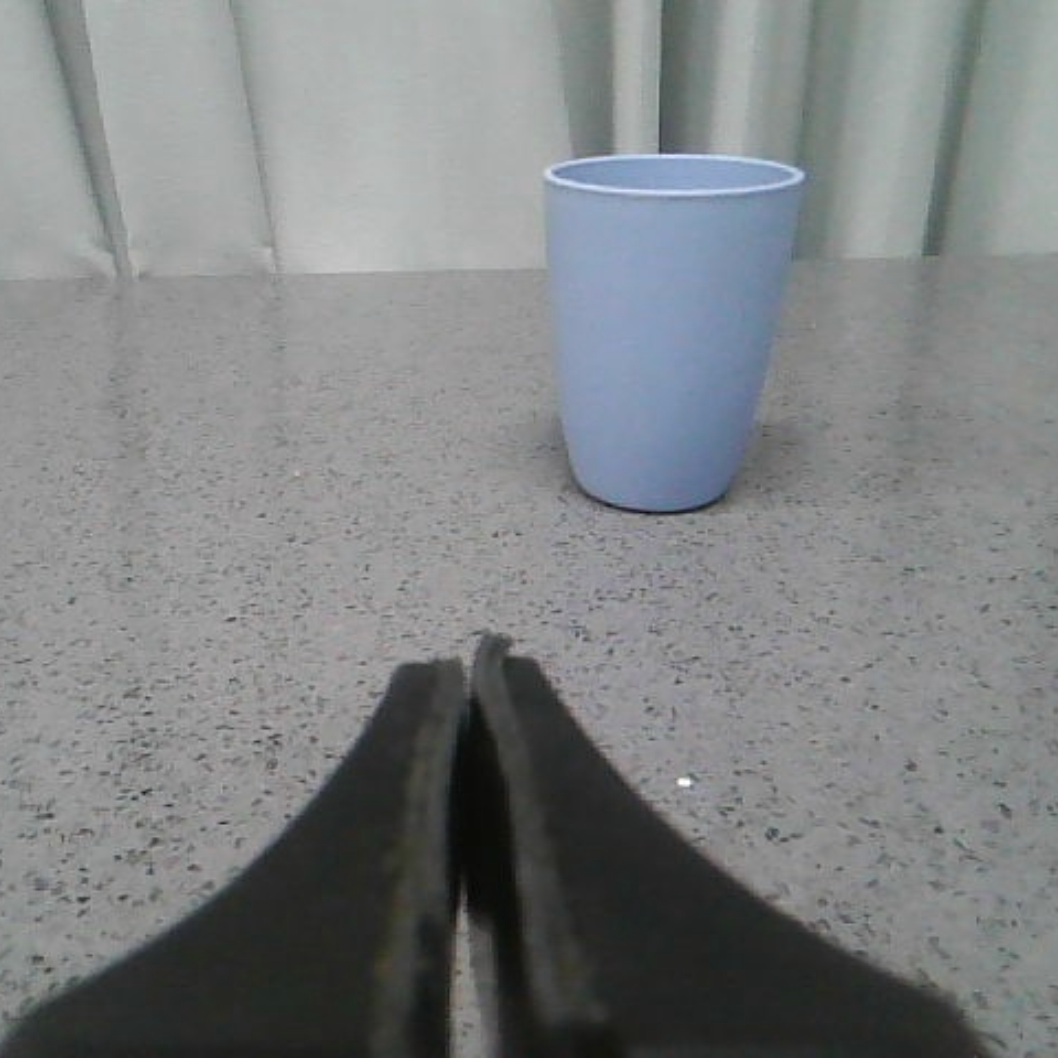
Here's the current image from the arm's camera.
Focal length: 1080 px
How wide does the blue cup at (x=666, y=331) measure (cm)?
6.9cm.
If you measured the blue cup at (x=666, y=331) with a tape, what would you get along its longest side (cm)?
12.1cm.
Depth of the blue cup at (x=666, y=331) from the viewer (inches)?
12.5in.
